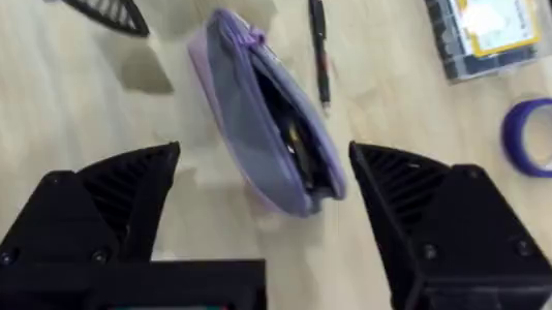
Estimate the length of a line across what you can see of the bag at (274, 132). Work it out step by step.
Actual size ≈ 21.9 cm
Opposite edges: (211, 19), (318, 210)
Size in pixels = √((318 − 211)² + (210 − 19)²) = 219 px
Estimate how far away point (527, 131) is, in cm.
47.5
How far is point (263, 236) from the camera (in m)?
0.41
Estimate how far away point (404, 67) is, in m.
0.45
